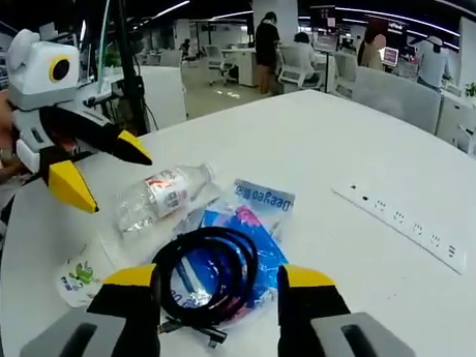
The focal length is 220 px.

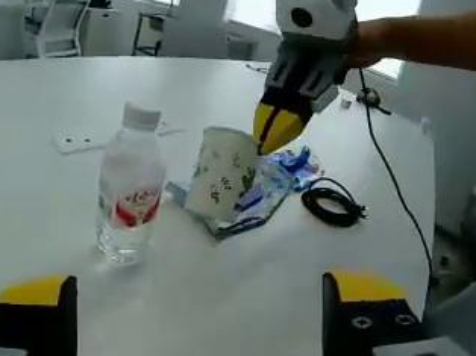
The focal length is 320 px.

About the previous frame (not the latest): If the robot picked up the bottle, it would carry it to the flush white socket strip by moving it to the right in the frame.
